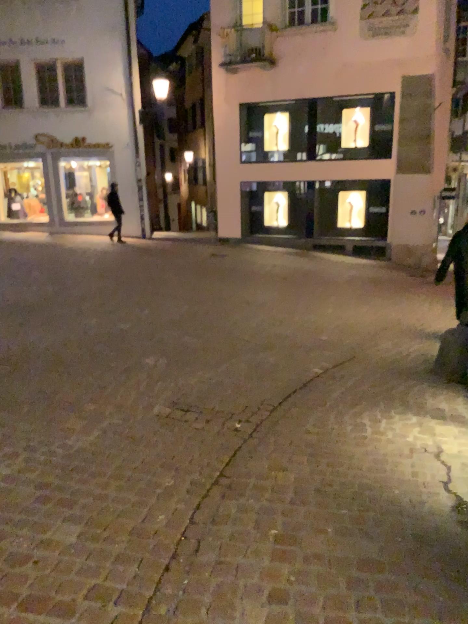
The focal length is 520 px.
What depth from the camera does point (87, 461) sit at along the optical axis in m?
2.71

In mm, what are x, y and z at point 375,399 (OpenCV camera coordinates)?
(1042, 693, 3828)

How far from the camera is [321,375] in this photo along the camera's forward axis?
4.43 meters

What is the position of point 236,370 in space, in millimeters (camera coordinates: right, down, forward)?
(29, 553, 4426)

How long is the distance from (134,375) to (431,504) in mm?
2451

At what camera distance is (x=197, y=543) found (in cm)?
209

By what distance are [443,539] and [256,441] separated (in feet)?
4.01

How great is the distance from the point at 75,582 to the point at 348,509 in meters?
1.17

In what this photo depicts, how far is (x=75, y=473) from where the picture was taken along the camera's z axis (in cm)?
258

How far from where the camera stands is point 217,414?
11.4 feet

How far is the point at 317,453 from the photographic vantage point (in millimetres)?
2912

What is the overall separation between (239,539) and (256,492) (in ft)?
1.24

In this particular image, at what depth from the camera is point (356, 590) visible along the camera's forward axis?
180 centimetres

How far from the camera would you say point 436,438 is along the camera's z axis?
122 inches

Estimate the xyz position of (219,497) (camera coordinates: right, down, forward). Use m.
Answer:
(-0.06, 0.89, 2.44)

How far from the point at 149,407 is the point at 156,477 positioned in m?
0.96

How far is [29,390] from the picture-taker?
12.1ft
